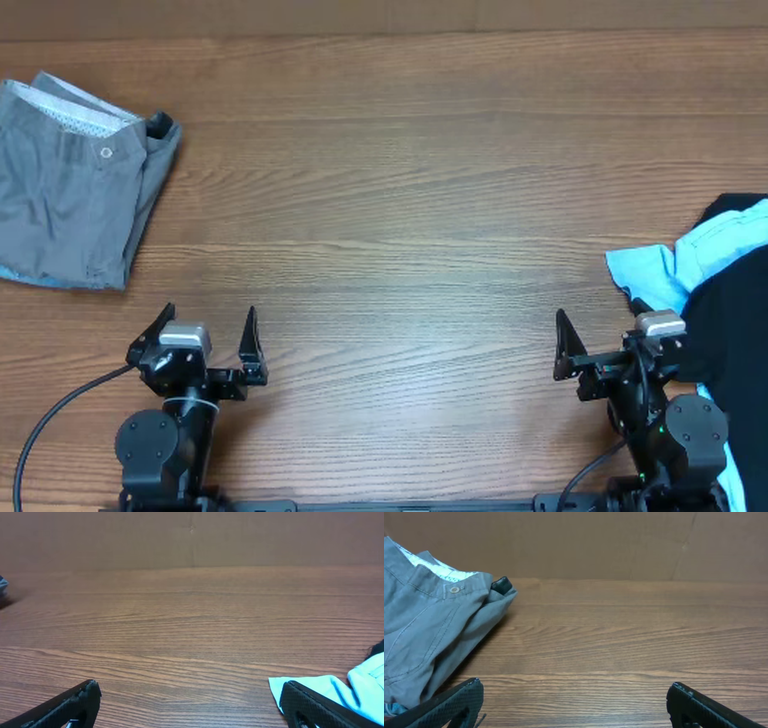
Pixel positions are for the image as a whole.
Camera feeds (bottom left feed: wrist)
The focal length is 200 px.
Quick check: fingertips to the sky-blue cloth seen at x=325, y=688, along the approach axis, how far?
About 0.120 meters.

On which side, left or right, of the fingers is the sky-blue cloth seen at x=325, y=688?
Right.

